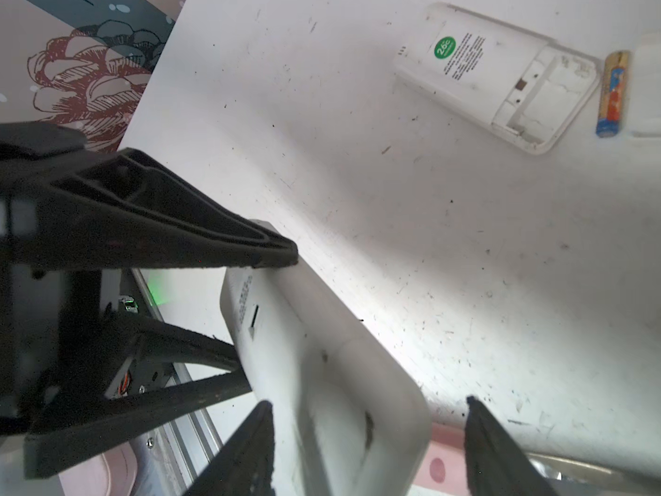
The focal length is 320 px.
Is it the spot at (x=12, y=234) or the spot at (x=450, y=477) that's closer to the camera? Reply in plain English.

Between the spot at (x=450, y=477) and the spot at (x=12, y=234), the nearer to the camera turns out to be the spot at (x=12, y=234).

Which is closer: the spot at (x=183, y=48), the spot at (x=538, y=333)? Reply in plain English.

For the spot at (x=183, y=48) versus the spot at (x=538, y=333), closer to the camera is the spot at (x=538, y=333).

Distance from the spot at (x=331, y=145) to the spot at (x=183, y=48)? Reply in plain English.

The distance of the spot at (x=183, y=48) from the spot at (x=331, y=145) is about 32.6 cm.

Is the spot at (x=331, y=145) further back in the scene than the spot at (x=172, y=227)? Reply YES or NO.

YES

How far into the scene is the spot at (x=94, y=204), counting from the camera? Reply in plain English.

The distance between the lens and the spot at (x=94, y=204) is 9.6 cm.

